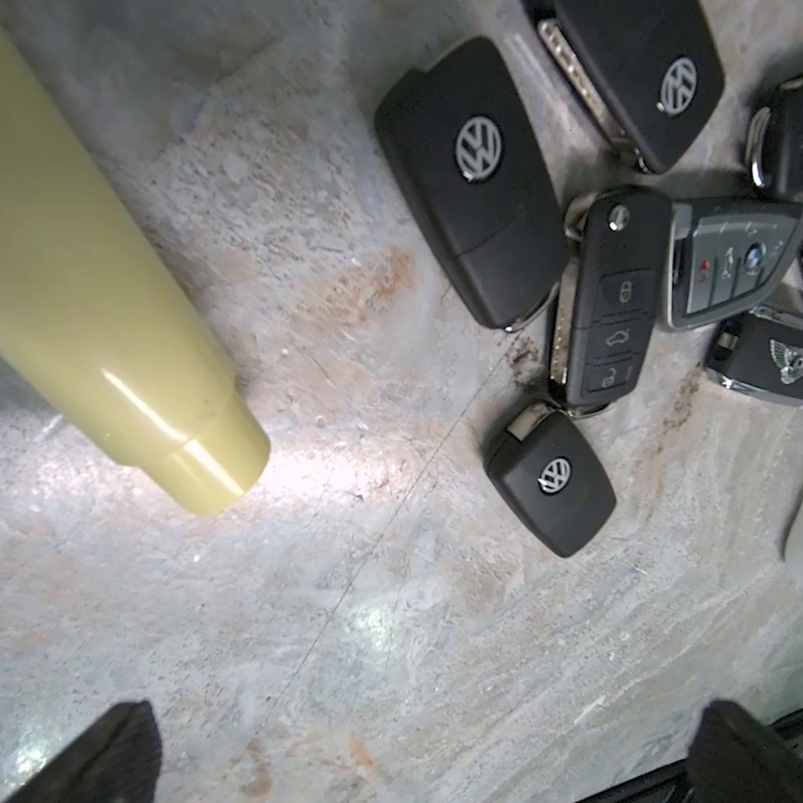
<question>What's the physical length of the car key @ (454, 129), in millimetres?</question>
<answer>63</answer>
<question>Give the depth of the car key @ (454, 129) relative to the camera. Give it in millimetres.</question>
<answer>121</answer>
<question>Before I do anything, I need to know how wide the car key @ (454, 129) is. Give it in millimetres.</question>
<answer>34</answer>
